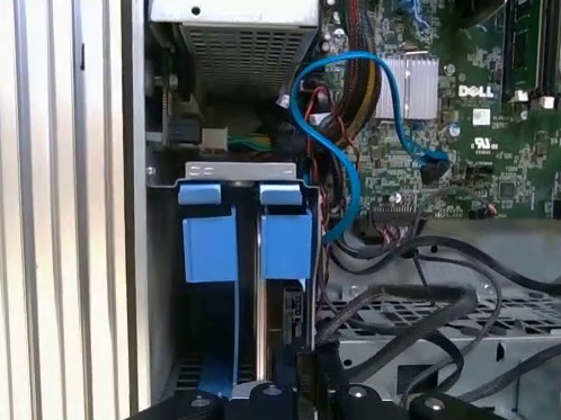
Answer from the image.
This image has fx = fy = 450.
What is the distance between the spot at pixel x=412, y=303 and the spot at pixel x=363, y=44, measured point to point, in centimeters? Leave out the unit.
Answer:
17.7
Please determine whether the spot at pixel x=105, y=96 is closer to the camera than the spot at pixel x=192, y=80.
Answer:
no
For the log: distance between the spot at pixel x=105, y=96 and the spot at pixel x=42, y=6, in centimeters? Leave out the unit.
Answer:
7.4
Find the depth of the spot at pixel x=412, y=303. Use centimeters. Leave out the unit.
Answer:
31.4
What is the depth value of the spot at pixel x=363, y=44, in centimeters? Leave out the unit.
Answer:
24.4
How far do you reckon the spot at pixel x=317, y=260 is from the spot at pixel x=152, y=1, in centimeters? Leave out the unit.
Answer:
11.7
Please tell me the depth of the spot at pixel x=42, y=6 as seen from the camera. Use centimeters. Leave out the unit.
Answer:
30.9
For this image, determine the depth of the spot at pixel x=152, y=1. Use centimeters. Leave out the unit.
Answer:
16.2
